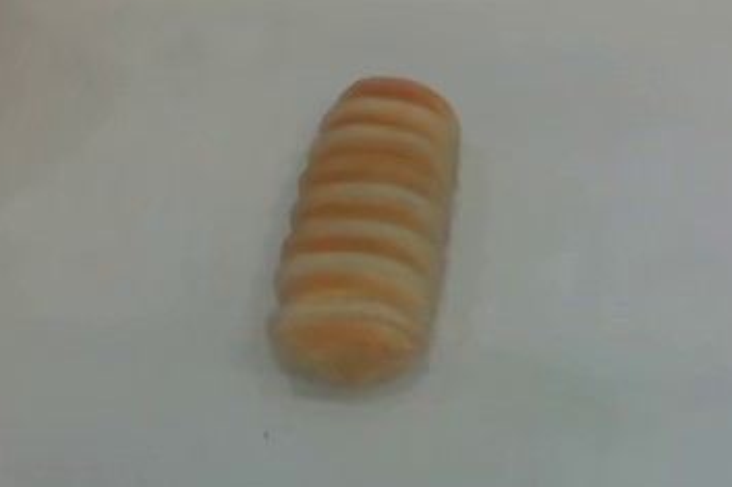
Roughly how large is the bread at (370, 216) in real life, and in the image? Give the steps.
Actual size ≈ 13.5 cm
Edges: (339, 390), (395, 80)
Size in the image = √((395 − 339)² + (390 − 80)²) = 315 px
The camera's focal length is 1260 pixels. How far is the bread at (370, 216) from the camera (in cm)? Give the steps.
Distance from the camera = focal length × actual size ÷ size in the image = 1260 × 13.5 ÷ 315 = 54.0 cm
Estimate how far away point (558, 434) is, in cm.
49.2
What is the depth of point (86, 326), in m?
0.518
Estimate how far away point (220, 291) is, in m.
0.529
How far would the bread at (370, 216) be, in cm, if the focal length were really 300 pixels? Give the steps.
Distance from the camera = focal length × actual size ÷ size in the image = 300 × 13.5 ÷ 315 = 12.9 cm
